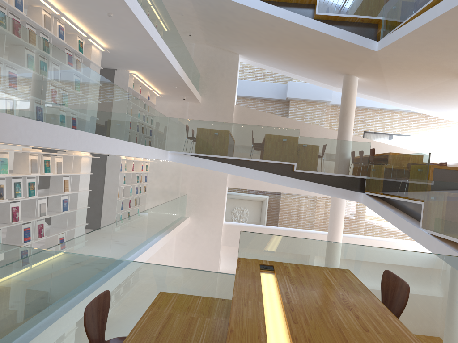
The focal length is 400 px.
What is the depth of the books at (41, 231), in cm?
606.3
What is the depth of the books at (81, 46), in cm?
679.9
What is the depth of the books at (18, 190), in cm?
535.7
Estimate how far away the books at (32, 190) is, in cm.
569.4
